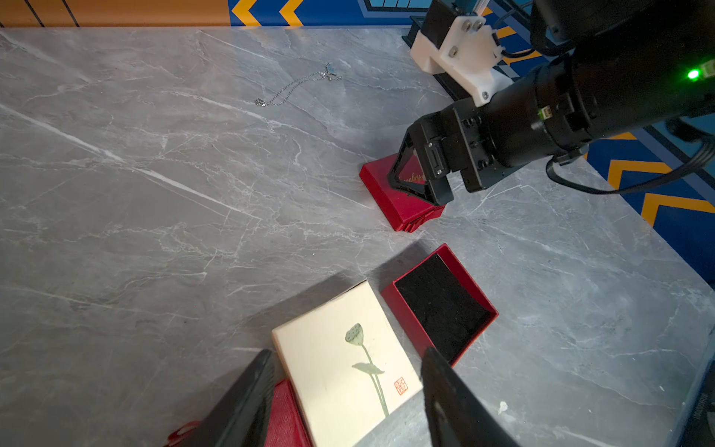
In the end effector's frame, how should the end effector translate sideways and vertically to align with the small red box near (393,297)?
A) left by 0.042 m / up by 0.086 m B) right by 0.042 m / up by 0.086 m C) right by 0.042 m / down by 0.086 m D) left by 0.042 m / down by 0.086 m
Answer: C) right by 0.042 m / down by 0.086 m
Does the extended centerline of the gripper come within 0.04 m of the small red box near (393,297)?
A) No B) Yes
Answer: A) No
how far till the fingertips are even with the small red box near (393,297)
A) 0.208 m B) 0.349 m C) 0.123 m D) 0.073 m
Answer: C) 0.123 m
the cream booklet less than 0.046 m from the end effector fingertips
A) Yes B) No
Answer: B) No
